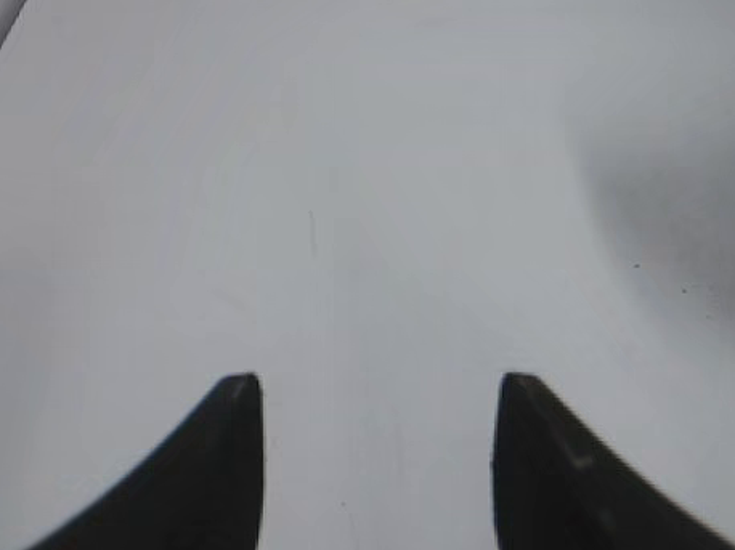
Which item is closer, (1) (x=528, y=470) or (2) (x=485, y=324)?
(1) (x=528, y=470)

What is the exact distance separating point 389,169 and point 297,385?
170 millimetres

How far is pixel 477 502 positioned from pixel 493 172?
8.75 inches

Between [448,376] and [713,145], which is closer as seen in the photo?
[448,376]

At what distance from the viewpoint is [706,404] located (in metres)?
0.40

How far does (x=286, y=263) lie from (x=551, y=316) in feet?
0.50

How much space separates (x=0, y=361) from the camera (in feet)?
1.37

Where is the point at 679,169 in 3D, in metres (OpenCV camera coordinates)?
(0.201, -0.069, 0.510)

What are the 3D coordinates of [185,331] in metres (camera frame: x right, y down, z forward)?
(-0.098, 0.030, 0.429)

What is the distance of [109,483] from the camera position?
37.5cm

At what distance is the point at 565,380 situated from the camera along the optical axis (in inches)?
16.16

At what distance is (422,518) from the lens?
36.4 centimetres

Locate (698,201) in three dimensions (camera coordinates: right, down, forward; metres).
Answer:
(0.205, -0.046, 0.491)

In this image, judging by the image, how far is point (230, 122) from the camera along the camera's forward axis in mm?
543

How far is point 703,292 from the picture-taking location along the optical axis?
1.463ft

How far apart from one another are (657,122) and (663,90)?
38 mm

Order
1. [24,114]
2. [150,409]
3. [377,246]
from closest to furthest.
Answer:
[150,409], [377,246], [24,114]

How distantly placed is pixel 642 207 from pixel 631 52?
6.60 inches

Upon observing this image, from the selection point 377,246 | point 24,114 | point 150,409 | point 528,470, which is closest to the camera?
point 528,470

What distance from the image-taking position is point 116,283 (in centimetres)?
45.1

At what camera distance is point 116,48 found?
23.66 inches

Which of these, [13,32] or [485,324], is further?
[13,32]

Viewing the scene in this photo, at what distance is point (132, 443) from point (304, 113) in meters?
0.26
